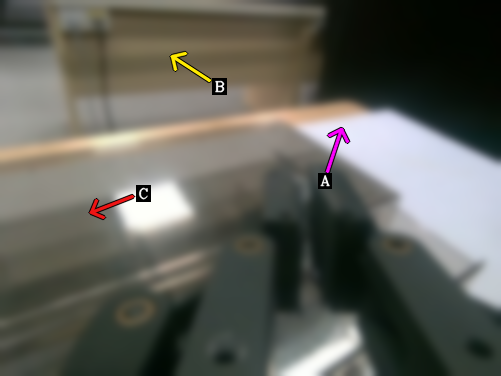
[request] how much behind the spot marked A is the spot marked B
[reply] Estimated 0.95 m.
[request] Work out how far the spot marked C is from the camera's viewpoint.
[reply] Approximately 0.18 m.
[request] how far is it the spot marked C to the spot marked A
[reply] Estimated: 0.45 m.
